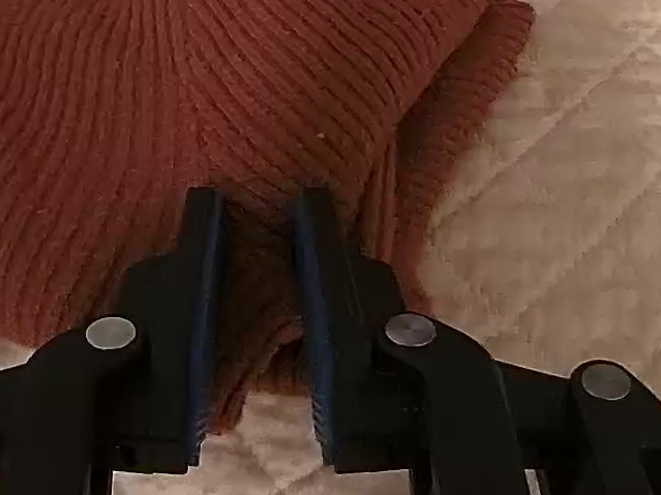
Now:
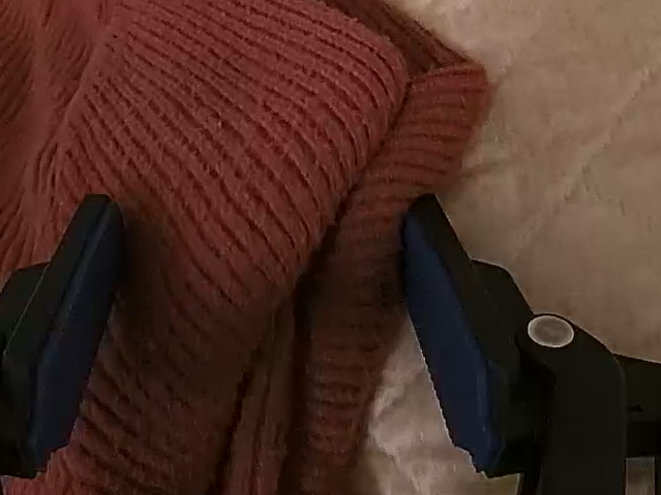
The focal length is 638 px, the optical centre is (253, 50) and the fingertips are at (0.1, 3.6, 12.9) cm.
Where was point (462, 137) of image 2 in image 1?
[519, 51]
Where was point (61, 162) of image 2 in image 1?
out of view
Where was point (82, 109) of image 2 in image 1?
out of view
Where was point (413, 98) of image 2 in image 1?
[491, 15]
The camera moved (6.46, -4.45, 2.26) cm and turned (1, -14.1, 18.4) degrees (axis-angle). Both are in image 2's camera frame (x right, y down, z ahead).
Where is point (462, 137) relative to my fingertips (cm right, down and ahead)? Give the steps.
In image 1: (519, 51)
Lens distortion: large, but it mostly cancels out here
With the camera's turn undone = (519, 51) rotated by (-1, 14.1, -18.4) degrees = (711, -61)
Parallax in x = 711 − 462 = 249 px
Pixels from centre = 711 − 253 = 458 px
Depth = (focal length × move right − pixels from centre × move ahead) ÷ parallax = (638 × 6.46 − 458 × 2.26) ÷ 249 = (4121.48 − 1035.08) ÷ 249 = 3086.4 ÷ 249 = 12.4 cm
Right of the camera ≈ 4.3 cm
Down from the camera ≈ 1.8 cm
From the fingertips = (right, down, depth) − fingertips = (4.3, 1.8, 12.4) − (0.1, 3.6, 12.9) = (4.2, -1.8, -0.5) cm
Would the fingertips close on that exact spot? no
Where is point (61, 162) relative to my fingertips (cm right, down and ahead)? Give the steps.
In image 1: out of view, so can't triangulate
Depth by eye ≈ 13.6 cm
Right of the camera ≈ -4.3 cm
Down from the camera ≈ 2.5 cm
From the fingertips = (right, down, depth) − fingertips = (-4.3, 2.5, 13.6) − (0.1, 3.6, 12.9) = (-4.4, -1.1, 0.7) cm
Would the fingertips close on that exact spot? maybe
